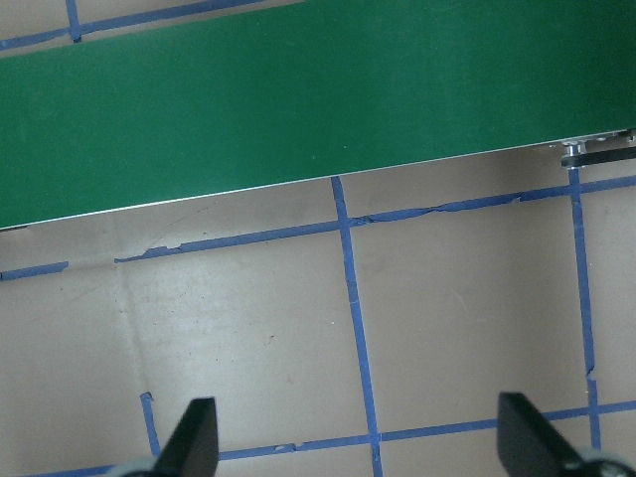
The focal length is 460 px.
| pixel [178, 112] depth | 40.8 cm |
| camera-to-pixel [564, 39] distance | 39.1 cm |
| est. distance pixel [81, 315] to pixel [564, 39] | 55.3 cm |
| pixel [68, 234] to pixel [277, 209] straight line | 23.1 cm |
